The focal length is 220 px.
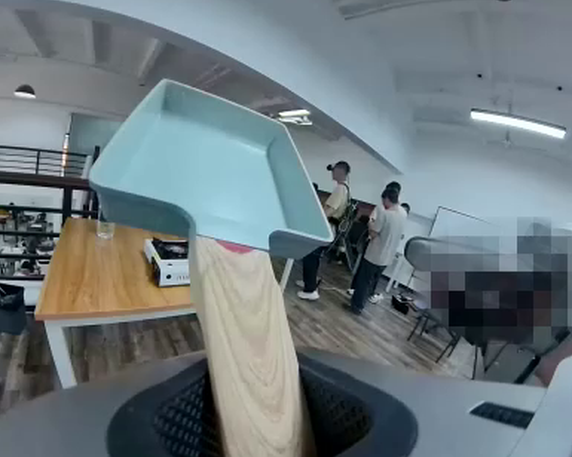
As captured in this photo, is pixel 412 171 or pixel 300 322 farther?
pixel 412 171

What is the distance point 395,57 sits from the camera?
2561 mm

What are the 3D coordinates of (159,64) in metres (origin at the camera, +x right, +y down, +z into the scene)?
(-2.837, -3.991, 4.156)

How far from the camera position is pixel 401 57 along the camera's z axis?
2.513m

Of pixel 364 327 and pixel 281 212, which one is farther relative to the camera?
pixel 364 327

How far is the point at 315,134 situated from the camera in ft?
18.542

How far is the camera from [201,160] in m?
0.195

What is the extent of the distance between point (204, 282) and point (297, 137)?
6.438 metres

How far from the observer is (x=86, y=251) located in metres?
0.768

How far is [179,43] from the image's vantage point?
1281 mm

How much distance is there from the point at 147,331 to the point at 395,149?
4.261m

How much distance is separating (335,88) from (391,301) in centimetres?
306.8

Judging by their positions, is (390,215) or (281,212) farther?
(390,215)

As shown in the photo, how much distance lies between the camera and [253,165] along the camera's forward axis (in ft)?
0.768

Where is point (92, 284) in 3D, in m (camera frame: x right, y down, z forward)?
(-0.673, 0.195, 0.602)

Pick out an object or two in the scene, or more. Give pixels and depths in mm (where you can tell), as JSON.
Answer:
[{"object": "handle", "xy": [257, 410]}, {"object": "pan", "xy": [204, 163], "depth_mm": 195}, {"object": "stove", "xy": [171, 260], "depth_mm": 826}]

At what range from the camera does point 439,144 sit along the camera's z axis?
12.525ft

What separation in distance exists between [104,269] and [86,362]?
0.812m
